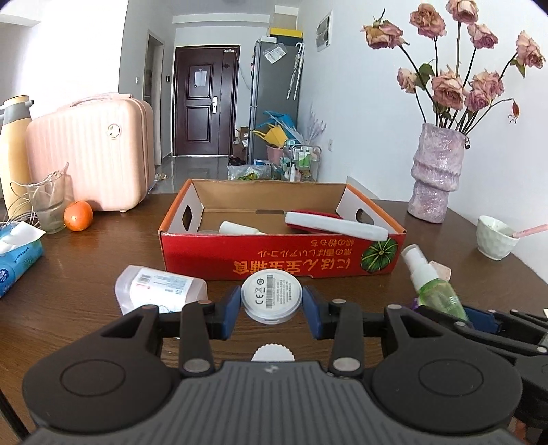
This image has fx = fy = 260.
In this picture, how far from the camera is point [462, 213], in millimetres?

~652 millimetres.

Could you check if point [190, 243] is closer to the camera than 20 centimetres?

No.

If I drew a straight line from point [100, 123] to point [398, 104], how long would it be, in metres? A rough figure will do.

~1.15 metres.

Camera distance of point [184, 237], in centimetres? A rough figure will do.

~28 centimetres.

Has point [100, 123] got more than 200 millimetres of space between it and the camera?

Yes.

